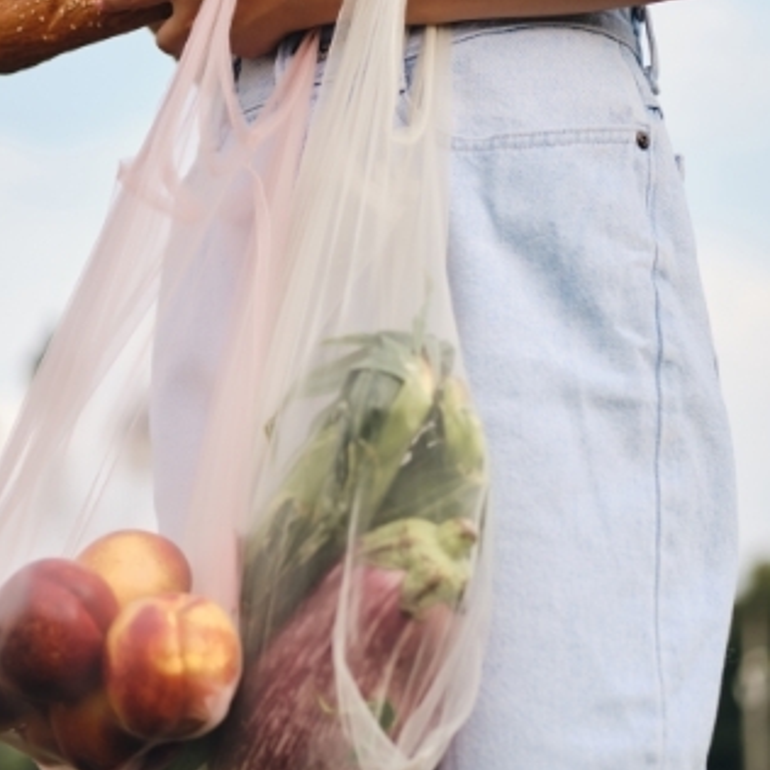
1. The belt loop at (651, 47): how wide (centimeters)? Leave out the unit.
1
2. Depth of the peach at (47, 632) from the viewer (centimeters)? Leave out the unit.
125
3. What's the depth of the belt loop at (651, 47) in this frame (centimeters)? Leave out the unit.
152
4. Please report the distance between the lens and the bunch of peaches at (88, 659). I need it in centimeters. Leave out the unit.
126
